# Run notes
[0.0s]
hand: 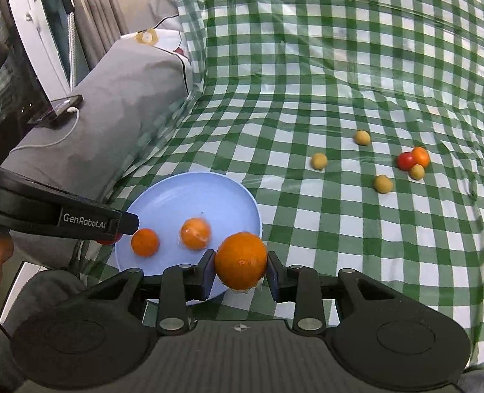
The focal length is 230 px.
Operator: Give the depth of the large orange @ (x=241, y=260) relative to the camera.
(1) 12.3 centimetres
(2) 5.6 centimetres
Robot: 1
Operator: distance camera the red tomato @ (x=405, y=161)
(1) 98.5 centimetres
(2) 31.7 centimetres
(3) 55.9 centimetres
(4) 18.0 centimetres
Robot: 2
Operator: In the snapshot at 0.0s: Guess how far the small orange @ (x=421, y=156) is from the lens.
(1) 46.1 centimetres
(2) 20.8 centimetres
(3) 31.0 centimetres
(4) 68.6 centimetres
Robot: 3
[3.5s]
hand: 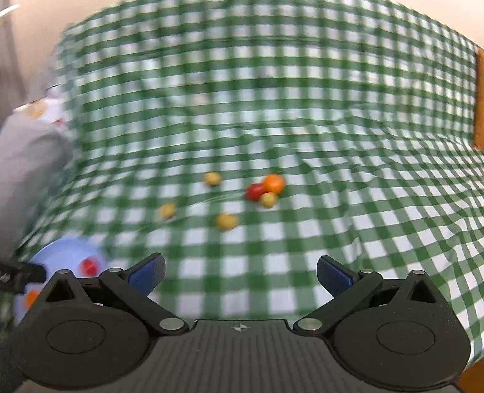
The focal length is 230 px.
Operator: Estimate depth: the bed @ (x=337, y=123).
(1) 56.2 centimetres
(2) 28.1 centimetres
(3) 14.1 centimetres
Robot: 1
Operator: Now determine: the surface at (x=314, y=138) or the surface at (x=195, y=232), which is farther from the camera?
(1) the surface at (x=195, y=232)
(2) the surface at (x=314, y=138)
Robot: 2
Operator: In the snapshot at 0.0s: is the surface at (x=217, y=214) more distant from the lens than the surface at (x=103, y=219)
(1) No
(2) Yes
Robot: 2
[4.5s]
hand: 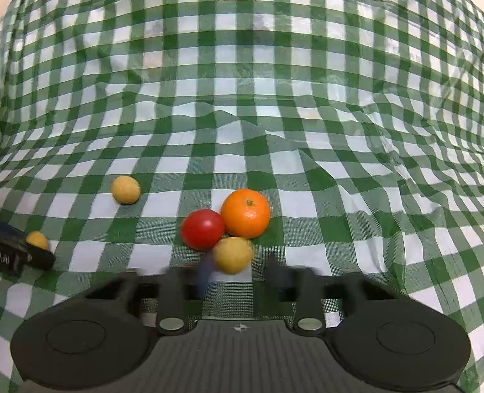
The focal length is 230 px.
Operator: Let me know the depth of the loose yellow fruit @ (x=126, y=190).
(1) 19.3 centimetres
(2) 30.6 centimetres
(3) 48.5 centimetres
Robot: 1
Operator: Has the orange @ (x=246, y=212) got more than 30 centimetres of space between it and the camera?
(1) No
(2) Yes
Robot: 1
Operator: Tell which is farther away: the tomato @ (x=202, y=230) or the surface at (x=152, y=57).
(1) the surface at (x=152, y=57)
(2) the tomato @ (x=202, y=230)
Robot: 1
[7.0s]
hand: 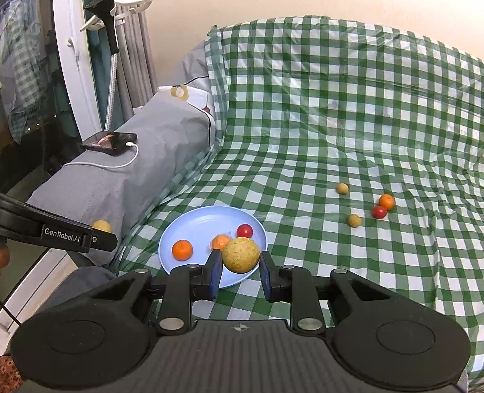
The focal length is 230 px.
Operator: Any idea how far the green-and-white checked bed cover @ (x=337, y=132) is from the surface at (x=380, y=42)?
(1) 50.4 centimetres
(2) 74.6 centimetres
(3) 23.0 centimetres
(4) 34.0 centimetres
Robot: 4
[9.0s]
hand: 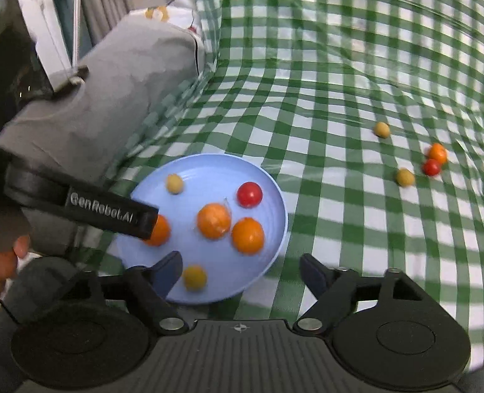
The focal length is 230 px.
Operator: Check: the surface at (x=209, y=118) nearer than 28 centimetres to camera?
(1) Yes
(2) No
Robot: 2
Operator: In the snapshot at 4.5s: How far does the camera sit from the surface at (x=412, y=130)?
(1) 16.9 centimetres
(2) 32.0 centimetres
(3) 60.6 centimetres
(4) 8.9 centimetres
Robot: 2
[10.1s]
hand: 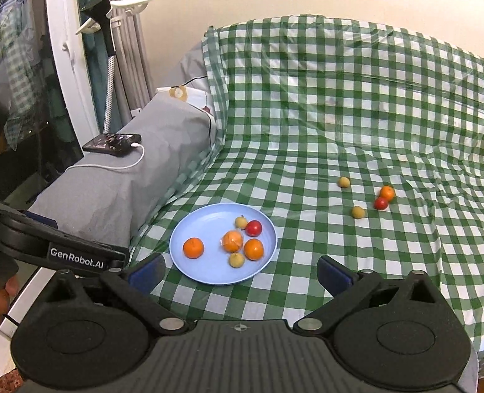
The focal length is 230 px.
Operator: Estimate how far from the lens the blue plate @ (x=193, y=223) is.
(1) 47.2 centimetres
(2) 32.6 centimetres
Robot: 1
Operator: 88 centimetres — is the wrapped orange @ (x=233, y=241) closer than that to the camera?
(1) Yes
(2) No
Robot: 1
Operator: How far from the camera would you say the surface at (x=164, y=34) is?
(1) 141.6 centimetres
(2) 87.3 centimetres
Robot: 2
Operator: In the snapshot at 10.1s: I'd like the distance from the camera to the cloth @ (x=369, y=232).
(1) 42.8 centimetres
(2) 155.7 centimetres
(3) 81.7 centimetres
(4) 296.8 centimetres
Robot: 1
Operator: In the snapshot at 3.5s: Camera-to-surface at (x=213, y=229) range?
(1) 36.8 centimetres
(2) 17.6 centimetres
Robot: 1
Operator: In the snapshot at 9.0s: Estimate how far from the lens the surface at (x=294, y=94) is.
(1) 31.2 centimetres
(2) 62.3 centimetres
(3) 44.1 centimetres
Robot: 3
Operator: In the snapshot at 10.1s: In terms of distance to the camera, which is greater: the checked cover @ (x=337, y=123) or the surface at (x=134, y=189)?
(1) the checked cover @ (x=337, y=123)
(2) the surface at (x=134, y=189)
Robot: 1
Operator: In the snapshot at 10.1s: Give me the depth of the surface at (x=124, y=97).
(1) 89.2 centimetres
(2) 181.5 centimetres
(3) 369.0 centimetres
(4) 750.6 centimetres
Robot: 1
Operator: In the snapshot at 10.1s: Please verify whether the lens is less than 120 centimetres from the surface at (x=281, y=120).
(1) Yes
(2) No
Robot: 1
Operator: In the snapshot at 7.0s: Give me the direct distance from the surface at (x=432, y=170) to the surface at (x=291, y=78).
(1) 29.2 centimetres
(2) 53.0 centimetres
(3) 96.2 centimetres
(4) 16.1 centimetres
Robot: 2
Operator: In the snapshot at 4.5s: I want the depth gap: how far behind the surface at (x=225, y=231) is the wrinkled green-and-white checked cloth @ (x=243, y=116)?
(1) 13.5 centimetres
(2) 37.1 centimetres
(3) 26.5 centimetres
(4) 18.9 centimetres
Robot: 1
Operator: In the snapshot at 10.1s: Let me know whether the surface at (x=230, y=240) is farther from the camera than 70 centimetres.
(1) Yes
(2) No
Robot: 2
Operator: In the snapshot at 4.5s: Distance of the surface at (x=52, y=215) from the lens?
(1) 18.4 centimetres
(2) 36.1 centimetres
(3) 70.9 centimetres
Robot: 1
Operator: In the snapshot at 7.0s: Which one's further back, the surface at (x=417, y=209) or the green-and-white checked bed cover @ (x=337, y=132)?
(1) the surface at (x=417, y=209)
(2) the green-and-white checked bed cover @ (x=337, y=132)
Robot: 2
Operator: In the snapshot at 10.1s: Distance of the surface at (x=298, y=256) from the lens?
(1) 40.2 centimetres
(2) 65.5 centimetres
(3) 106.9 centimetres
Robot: 1
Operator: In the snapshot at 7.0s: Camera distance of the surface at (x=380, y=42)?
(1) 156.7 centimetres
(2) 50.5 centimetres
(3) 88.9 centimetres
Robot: 2
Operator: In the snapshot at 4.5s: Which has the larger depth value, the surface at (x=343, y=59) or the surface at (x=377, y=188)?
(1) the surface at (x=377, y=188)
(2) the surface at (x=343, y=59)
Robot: 2
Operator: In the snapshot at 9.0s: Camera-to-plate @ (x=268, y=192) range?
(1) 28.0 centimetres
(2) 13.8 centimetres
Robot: 1
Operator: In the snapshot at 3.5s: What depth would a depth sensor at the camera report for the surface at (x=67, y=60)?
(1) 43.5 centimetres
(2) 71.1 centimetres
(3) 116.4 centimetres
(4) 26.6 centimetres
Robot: 1
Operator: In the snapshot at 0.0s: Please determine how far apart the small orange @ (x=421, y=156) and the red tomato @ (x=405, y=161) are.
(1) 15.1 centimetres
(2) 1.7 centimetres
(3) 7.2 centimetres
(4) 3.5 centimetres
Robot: 4
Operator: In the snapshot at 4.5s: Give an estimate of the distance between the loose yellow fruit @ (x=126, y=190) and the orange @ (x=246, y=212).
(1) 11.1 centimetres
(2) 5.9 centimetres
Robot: 1
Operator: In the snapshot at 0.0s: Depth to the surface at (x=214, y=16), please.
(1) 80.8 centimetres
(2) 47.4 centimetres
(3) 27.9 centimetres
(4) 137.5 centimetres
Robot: 2
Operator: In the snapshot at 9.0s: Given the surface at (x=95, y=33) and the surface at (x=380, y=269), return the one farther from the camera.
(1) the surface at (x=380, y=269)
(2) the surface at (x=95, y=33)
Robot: 2
